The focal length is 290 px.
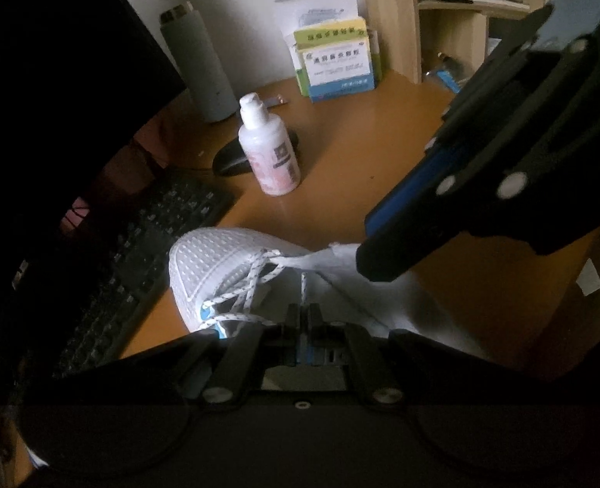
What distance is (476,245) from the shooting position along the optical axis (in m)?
0.212

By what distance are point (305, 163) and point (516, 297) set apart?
0.253m

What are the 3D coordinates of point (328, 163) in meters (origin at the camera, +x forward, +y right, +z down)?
(0.309, 0.031, -0.088)

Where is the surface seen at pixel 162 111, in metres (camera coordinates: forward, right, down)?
(0.431, -0.243, -0.233)

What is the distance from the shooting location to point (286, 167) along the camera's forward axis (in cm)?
27.0

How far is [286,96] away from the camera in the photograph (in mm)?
430

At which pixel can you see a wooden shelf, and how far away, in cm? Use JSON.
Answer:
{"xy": [405, 33], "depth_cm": 32.3}

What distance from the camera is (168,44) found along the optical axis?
31.1 cm

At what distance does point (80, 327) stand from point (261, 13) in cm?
52.4

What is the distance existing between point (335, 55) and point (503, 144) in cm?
35.4

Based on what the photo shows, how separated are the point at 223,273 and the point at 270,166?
0.127m

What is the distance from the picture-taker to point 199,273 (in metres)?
0.186

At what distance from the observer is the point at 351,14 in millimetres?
355

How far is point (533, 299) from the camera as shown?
170mm

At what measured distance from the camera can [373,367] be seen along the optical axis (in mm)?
71

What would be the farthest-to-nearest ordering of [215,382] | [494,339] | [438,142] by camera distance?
1. [494,339]
2. [438,142]
3. [215,382]

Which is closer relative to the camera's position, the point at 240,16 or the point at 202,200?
the point at 202,200

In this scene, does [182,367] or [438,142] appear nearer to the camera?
[182,367]
